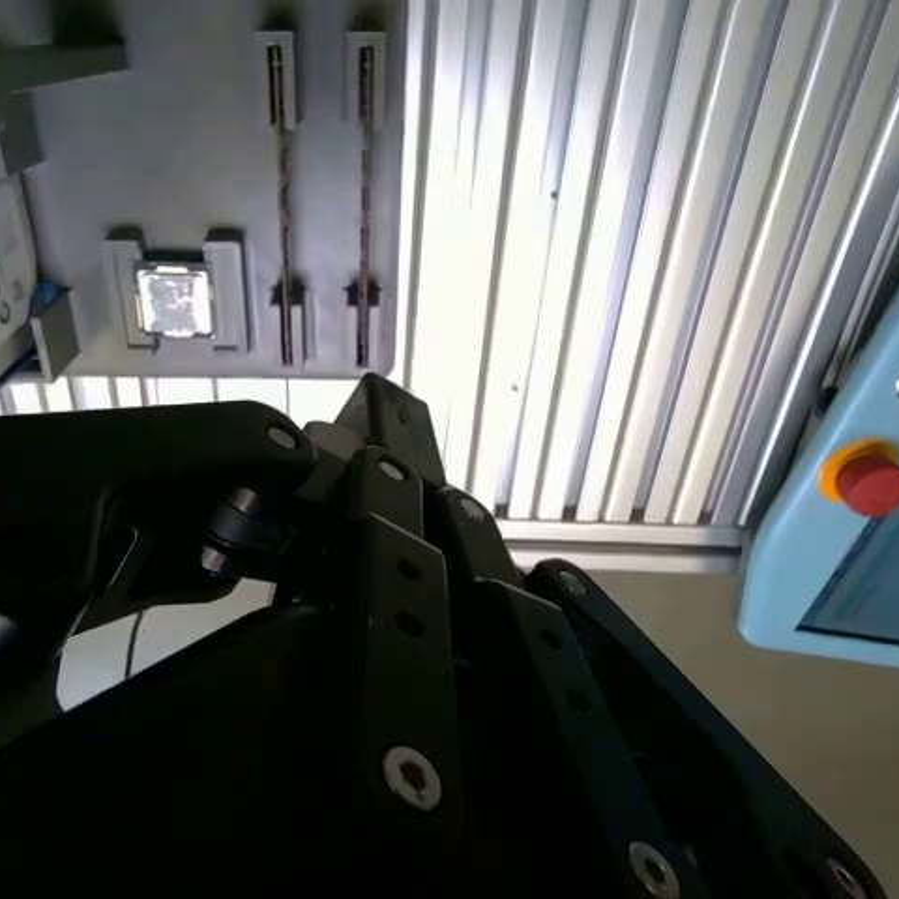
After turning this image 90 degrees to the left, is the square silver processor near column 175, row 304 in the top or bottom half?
Bottom

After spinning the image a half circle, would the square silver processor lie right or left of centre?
Right

